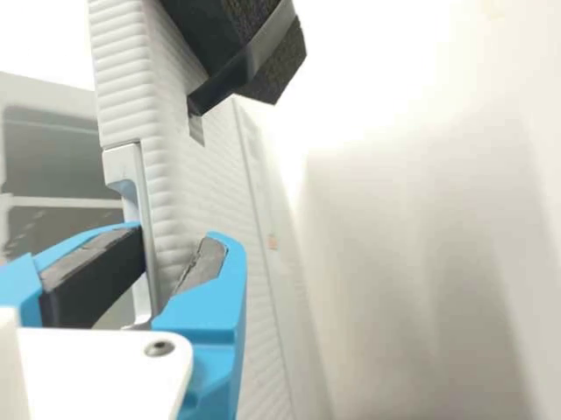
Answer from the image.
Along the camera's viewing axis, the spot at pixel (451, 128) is 32.5 cm out.
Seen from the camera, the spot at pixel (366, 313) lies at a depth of 33.3 cm.
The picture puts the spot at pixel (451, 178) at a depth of 32.0 cm.
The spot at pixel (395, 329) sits 32.3 cm from the camera.
